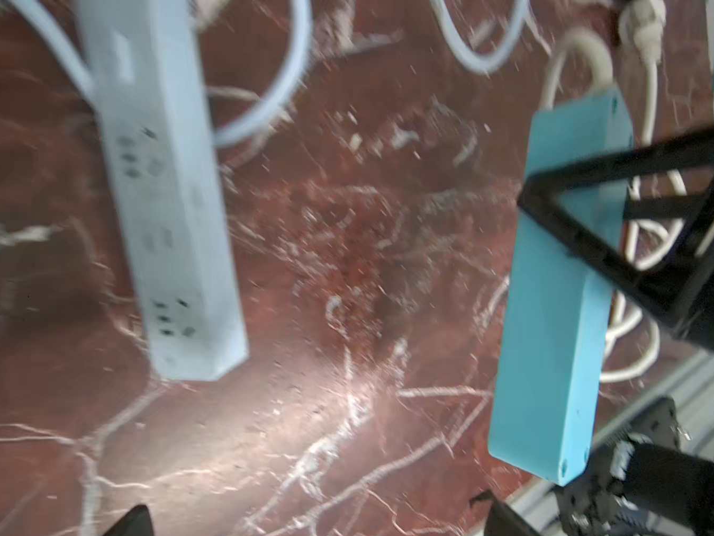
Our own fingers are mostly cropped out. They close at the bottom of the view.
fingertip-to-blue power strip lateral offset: Right: 0.104 m.
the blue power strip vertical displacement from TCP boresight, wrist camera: Up: 0.026 m.
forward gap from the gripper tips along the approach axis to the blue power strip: 0.077 m.
